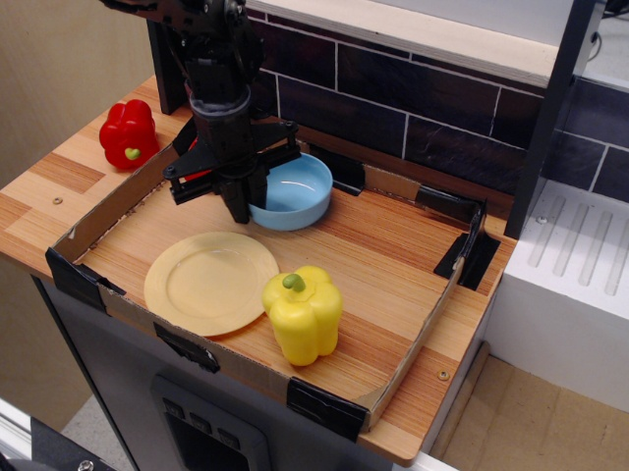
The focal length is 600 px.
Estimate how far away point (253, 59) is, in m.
0.382
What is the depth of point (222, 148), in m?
0.411
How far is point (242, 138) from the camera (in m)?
0.414
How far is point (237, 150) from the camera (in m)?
0.419
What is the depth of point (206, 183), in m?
0.435
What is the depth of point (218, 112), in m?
0.384
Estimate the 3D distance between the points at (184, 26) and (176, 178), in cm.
11.4
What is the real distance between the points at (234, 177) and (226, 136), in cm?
4.4
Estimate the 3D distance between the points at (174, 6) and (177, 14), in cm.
1.1
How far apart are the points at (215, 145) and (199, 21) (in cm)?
10.2
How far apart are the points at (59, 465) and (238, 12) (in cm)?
25.3
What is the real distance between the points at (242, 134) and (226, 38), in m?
0.077
